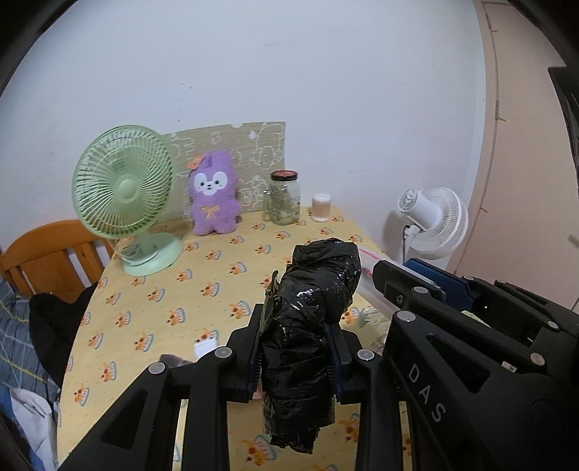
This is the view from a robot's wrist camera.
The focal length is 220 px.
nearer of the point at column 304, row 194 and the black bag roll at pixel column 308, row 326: the black bag roll at pixel column 308, row 326
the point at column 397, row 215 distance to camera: 34.7 inches
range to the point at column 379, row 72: 20.7 inches
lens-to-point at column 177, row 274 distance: 17.3 inches
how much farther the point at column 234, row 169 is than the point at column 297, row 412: 19.2 inches
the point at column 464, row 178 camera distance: 34.9 inches
